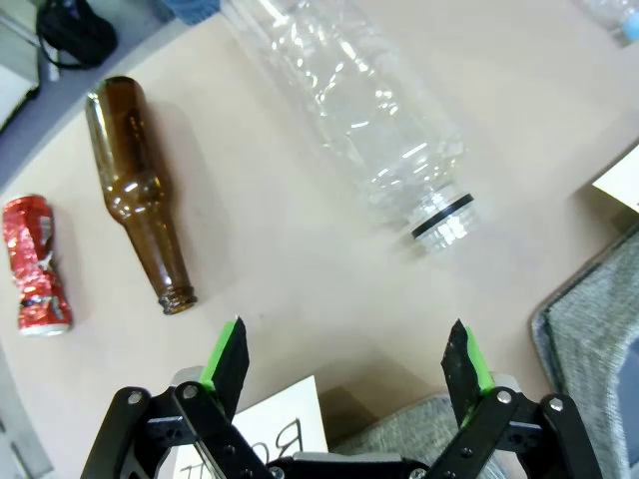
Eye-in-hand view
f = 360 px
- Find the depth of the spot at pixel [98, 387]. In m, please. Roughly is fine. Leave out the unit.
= 0.27
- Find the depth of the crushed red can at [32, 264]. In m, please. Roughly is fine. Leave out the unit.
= 0.25
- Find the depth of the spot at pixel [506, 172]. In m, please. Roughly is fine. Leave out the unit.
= 0.23
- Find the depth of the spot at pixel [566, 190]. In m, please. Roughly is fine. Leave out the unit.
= 0.22
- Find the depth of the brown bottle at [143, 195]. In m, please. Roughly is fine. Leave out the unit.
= 0.23
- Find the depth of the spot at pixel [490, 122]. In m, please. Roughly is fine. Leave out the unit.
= 0.24
